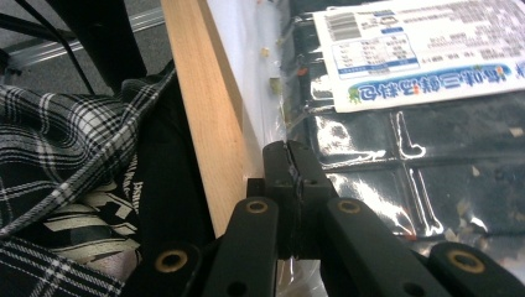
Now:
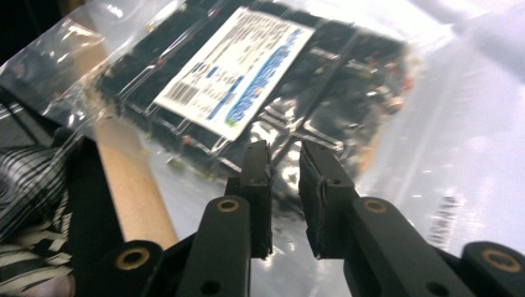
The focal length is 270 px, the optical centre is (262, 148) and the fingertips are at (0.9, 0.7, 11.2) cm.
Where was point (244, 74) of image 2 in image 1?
[421, 60]
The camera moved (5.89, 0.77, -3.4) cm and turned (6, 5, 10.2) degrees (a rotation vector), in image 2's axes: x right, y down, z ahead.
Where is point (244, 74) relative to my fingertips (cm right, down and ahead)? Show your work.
Match in image 1: (421, 60)
Lens distortion: small
With the camera's turn undone = (421, 60) rotated by (-6, -5, -10.2) degrees = (372, 71)
Shift in x = 372 - 244 = 128 px
Pixels from centre = 372 - 262 = 110 px
Depth = (focal length × move right - pixels from centre × move ahead) / shift = (270 × 5.89 - 110 × (-3.4)) / 128 = (1590.3 - (-374)) / 128 = 1964.3 / 128 = 15.3 cm
Right of the camera = (x - centre x) × depth / focal length = (244 - 262) × 15.3 / 270 = -1.0 cm
Down from the camera = (y - centre y) × depth / focal length = (74 - 148) × 15.3 / 270 = -4.2 cm
Offset = (right, down, depth) - fingertips = (-1.0, -4.2, 15.3) - (0.9, 0.7, 11.2) = (-1.9, -4.9, 4.1) cm
Is that point where the fingertips would close? no
